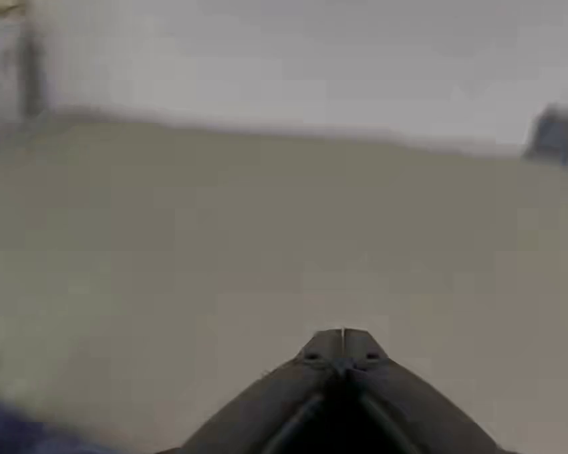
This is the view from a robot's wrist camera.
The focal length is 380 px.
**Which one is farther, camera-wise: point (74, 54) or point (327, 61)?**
point (74, 54)

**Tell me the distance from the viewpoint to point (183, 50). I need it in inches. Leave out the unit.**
24.6

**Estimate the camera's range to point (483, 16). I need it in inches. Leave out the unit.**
18.5

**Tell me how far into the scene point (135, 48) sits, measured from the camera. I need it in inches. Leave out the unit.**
25.4

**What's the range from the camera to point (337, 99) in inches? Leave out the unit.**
23.5

